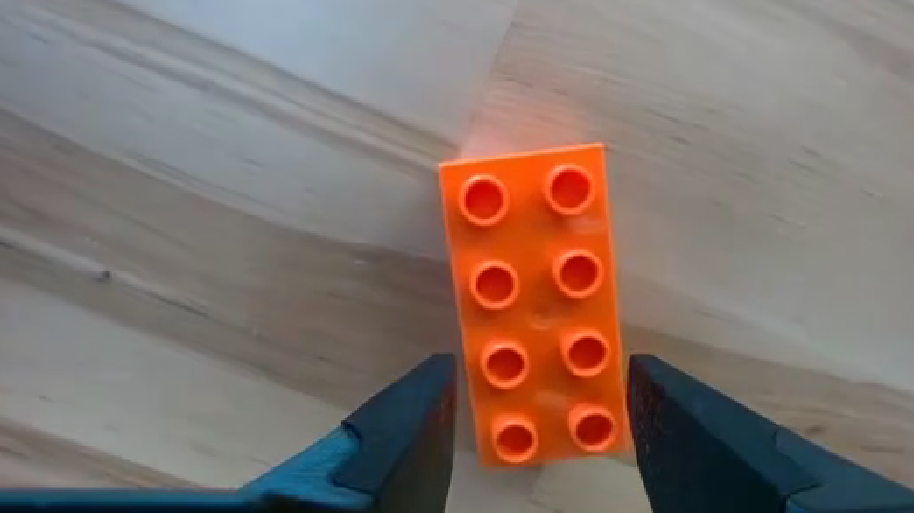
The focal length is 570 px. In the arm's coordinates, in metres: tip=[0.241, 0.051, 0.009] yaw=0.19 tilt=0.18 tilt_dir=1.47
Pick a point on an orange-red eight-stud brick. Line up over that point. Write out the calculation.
Orange-red eight-stud brick: at (531, 279)
Spot straight below the gripper: (551, 381)
Gap right in the image ≈ -0.004 m
Gap up in the image ≈ 0.020 m
Image right, in the arm's axes = (cos(yaw), sin(yaw)) = (cos(0.19), sin(0.19)) = (0.982, 0.189)
Image up, in the arm's axes = (-sin(yaw), cos(yaw)) = (-0.189, 0.982)
Move = gap right × image right + gap up × image up = -0.004 × (0.982, 0.189) + 0.020 × (-0.189, 0.982) = (-0.008, 0.019) m
Goal = tip + move = (0.241, 0.051) + (-0.008, 0.019) = (0.233, 0.070) m
Length of the move = √((-0.008)² + 0.019²) = 0.021 m
Lined up already (within 0.02 m)? 0.021 ≥ 0.02, so no
